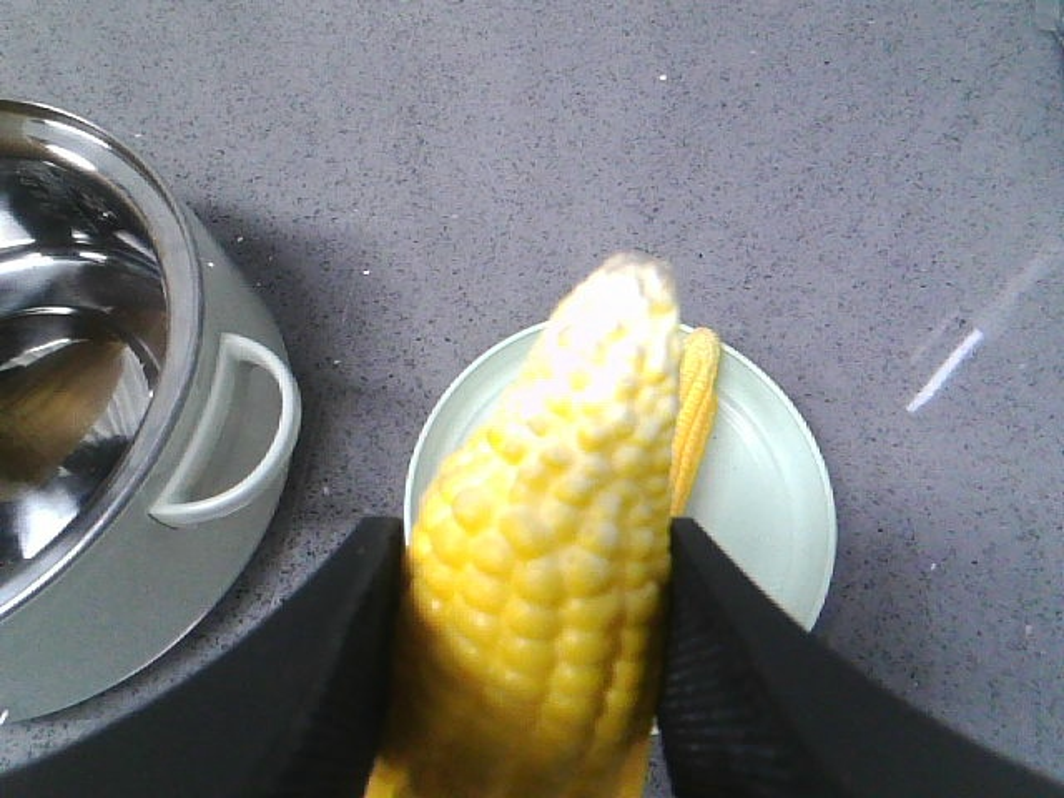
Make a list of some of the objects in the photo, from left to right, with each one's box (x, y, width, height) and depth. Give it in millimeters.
1. gray metal pot: [0, 101, 301, 621]; 297 mm
2. light green plate: [404, 324, 432, 304]; 380 mm

